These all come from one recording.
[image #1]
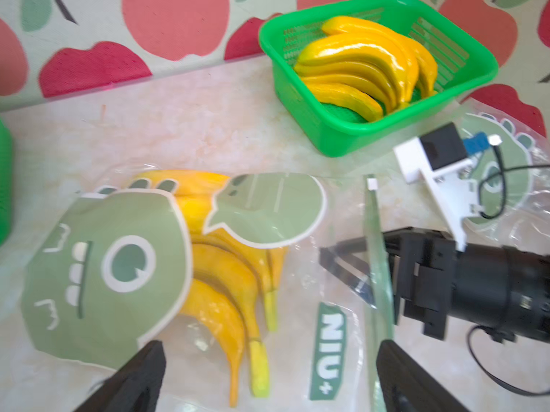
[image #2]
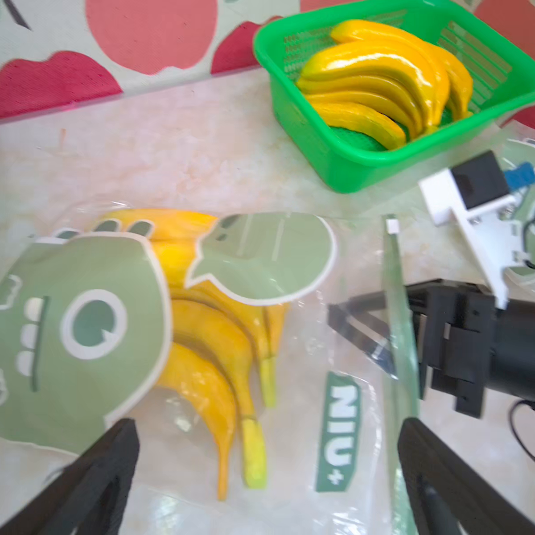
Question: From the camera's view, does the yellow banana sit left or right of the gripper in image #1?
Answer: right

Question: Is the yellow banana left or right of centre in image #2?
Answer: right

